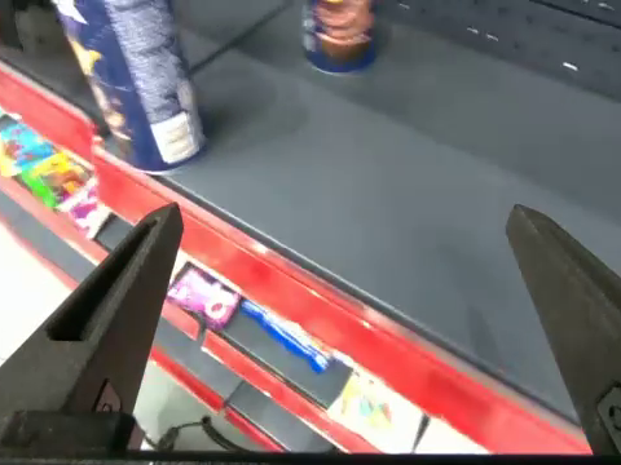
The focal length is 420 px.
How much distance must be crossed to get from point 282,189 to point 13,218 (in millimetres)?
1194

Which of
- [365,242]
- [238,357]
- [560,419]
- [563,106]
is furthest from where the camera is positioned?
[238,357]

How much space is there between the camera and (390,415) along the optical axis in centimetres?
59.8

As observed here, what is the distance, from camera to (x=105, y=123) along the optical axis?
1.126 ft

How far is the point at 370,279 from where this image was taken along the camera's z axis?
0.27 meters

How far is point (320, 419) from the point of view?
2.034 ft

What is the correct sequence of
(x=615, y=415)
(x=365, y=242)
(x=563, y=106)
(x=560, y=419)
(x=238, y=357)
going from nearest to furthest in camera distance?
1. (x=615, y=415)
2. (x=560, y=419)
3. (x=365, y=242)
4. (x=563, y=106)
5. (x=238, y=357)

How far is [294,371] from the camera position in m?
0.64

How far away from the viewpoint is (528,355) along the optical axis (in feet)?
0.79

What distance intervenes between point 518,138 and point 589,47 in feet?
0.37

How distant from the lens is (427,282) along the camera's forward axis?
266mm

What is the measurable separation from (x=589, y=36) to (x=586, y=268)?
14.20 inches

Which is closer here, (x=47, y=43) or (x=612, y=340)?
(x=612, y=340)

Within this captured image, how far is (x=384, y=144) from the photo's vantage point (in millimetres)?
334

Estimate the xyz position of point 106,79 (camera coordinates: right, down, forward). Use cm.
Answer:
(-11.6, -8.7, 24.3)

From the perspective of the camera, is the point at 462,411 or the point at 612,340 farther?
the point at 462,411

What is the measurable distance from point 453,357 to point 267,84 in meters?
0.27

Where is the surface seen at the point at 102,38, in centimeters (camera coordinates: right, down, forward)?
(-10.8, -10.1, 22.2)

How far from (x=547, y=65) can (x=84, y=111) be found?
0.41 metres

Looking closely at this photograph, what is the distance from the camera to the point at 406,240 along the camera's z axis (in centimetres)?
28.3

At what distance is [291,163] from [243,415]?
2.733ft

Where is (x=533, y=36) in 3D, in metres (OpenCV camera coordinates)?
(0.200, -0.176, 0.383)

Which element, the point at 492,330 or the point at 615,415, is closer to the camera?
the point at 615,415
